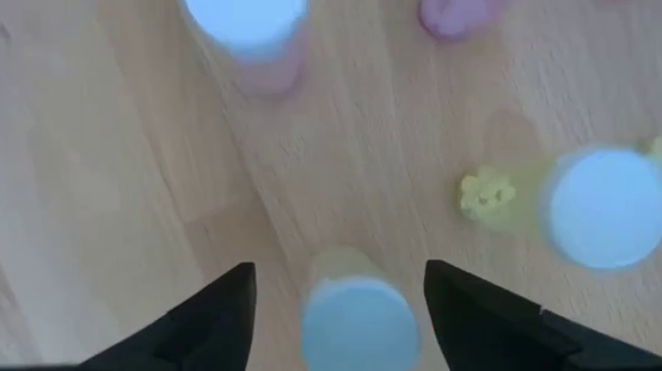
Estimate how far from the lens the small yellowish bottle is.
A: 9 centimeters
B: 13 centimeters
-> A
